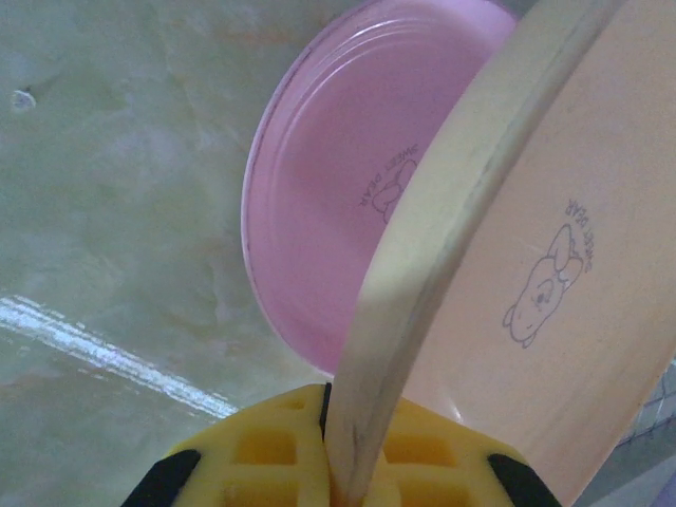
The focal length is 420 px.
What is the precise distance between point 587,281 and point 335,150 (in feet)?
0.40

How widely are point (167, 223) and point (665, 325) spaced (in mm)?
217

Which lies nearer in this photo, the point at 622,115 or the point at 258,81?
the point at 622,115

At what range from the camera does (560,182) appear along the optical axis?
104mm

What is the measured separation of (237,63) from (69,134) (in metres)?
0.07

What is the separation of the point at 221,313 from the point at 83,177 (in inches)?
3.31

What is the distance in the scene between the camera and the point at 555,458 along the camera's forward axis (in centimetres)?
16.8

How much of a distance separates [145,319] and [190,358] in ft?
0.10

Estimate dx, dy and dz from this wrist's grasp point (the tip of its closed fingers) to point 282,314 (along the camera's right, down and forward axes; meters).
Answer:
(-0.030, 0.002, 0.124)

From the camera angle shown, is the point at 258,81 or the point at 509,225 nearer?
the point at 509,225

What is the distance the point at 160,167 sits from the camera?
0.558ft

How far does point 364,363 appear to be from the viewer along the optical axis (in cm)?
5.6

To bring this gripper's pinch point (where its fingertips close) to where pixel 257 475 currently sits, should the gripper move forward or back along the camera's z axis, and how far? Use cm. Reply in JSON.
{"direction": "back", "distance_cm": 3.8}

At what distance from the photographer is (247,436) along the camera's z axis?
0.07 meters

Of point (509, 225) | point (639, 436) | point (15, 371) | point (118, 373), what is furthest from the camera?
point (639, 436)

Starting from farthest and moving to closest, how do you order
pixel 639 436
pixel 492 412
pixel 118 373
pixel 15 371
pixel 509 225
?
pixel 639 436 → pixel 118 373 → pixel 15 371 → pixel 492 412 → pixel 509 225

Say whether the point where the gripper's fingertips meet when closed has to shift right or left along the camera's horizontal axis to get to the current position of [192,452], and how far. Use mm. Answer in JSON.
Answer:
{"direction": "left", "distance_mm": 23}

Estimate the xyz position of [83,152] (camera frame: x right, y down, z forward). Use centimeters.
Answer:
(-9.6, -3.8, 15.6)

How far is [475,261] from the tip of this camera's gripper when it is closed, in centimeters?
4.2

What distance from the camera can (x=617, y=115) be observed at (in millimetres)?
101

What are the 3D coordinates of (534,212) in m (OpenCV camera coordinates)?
(0.050, -0.010, 0.105)

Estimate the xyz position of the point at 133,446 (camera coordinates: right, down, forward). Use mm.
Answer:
(-101, 95, 203)

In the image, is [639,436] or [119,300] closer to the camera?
[119,300]

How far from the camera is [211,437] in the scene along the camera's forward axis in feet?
0.22

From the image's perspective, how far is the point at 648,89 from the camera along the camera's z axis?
10.1 cm

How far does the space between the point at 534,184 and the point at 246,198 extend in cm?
12.5

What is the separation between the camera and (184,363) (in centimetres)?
20.2
